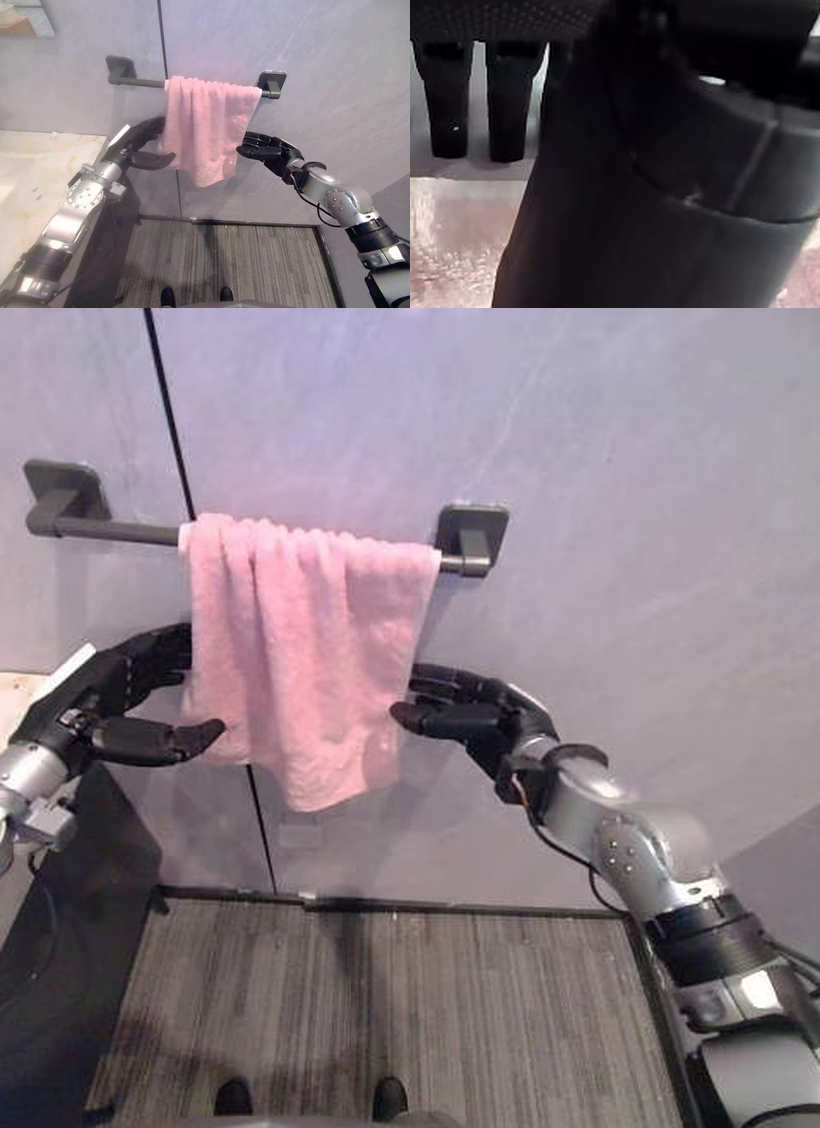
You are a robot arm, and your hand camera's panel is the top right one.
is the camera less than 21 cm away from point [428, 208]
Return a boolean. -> True
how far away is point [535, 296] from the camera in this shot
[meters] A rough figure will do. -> 0.06 m
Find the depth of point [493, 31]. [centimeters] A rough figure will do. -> 7 cm
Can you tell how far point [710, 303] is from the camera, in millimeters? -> 58 mm
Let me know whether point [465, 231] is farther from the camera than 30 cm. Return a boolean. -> False
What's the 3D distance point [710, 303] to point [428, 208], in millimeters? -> 110 mm
